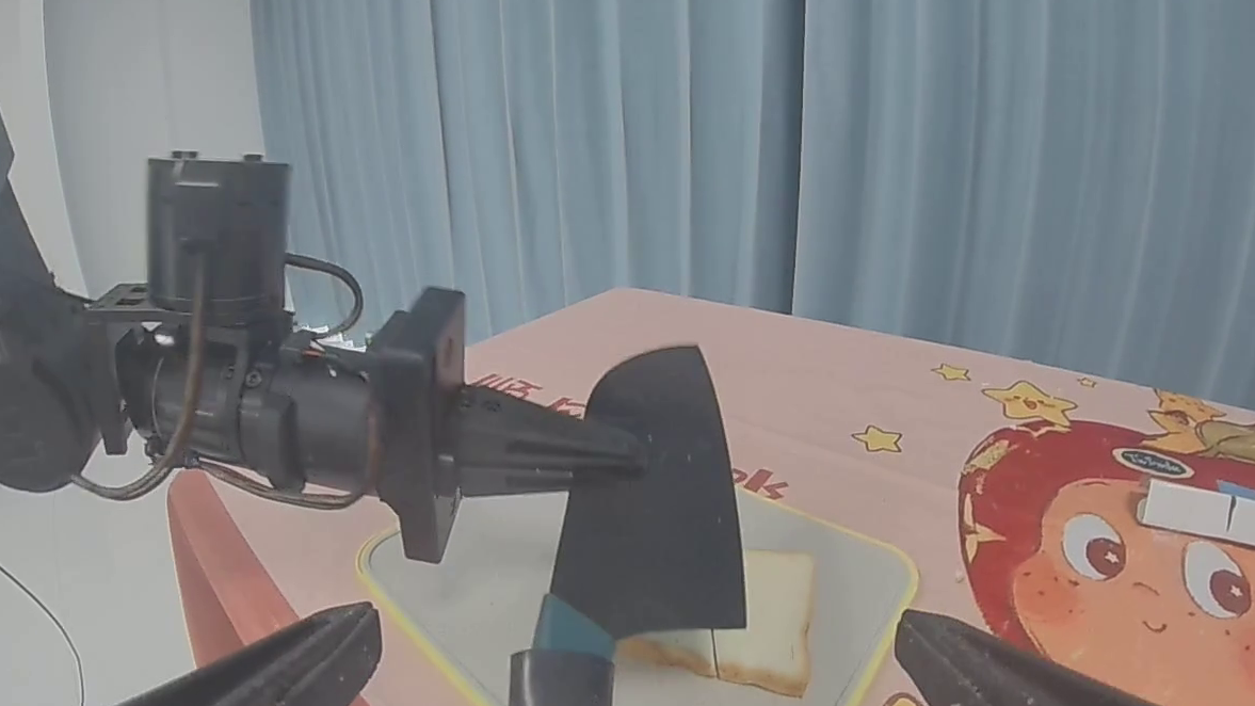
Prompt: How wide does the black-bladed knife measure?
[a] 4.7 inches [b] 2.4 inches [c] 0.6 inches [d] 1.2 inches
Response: [b]

